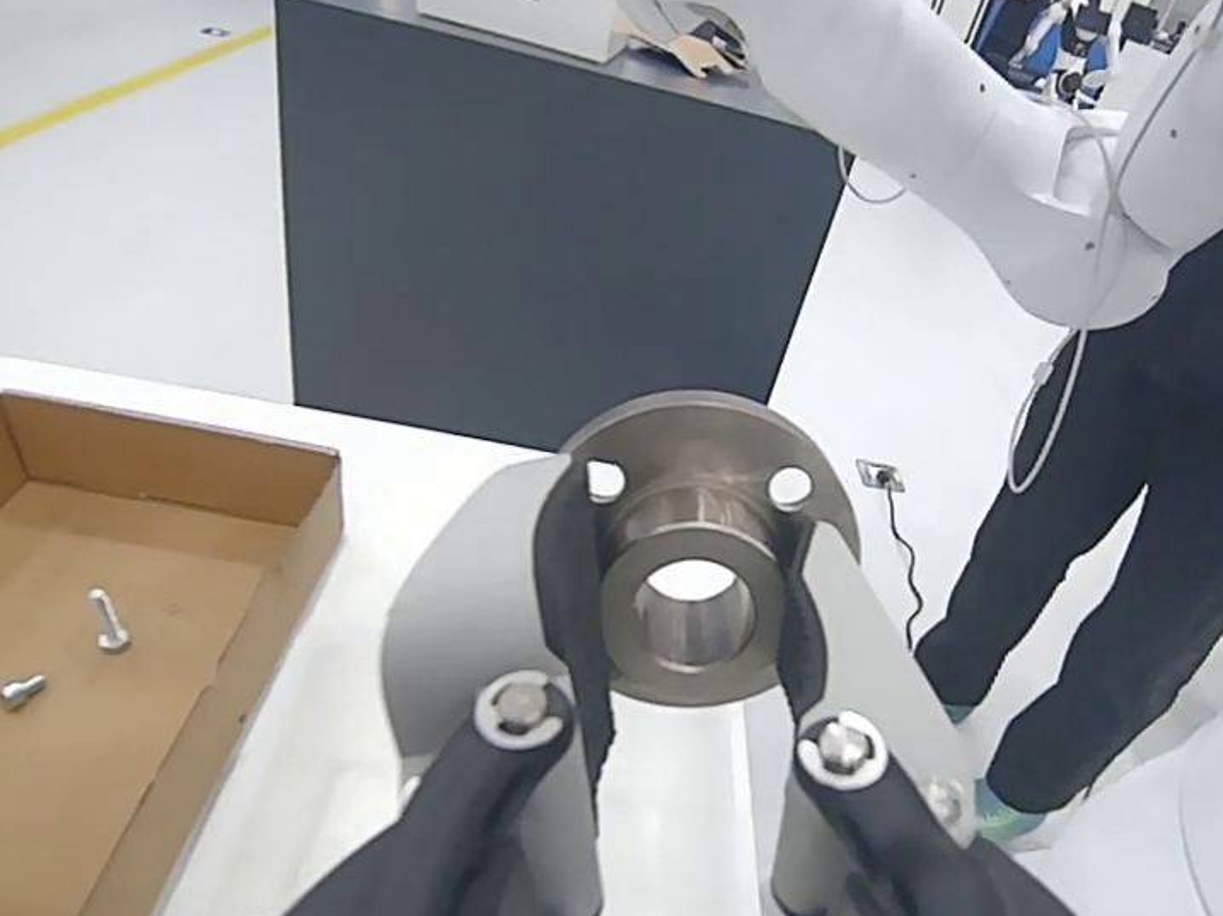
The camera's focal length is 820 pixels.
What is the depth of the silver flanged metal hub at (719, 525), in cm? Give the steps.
Physical span ~ 5.1 cm
Opposite edges: (694, 393), (752, 694)
Span in pixels = sqrt((752 - 694)**2 + (694 - 393)**2) = 307 px
Depth = focal length * physical span / span in pixels = 820 * 5.1 / 307 = 13.6 cm
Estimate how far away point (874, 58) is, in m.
0.433
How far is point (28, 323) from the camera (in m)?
1.851
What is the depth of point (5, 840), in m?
0.354
